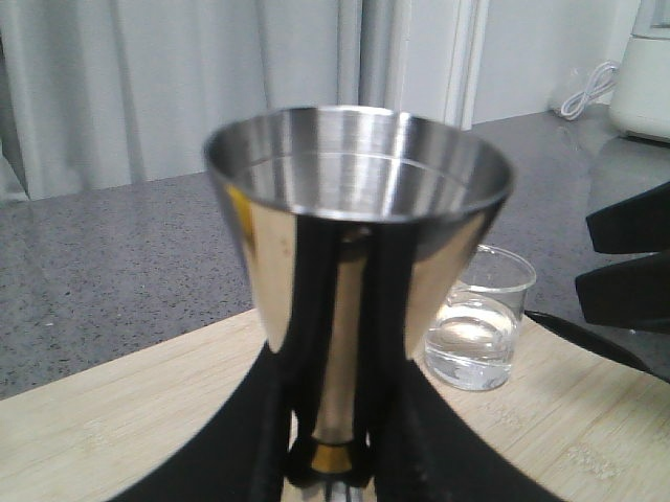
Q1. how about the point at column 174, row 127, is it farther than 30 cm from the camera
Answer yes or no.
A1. Yes

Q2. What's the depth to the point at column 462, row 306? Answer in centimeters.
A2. Estimated at 27 cm.

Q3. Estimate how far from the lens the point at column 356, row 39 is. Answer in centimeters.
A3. It's about 72 cm away.

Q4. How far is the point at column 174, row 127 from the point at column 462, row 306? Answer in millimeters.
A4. approx 469 mm

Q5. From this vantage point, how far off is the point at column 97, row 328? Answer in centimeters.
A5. I'd say 33 cm.

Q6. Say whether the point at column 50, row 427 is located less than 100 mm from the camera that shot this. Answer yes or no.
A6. No

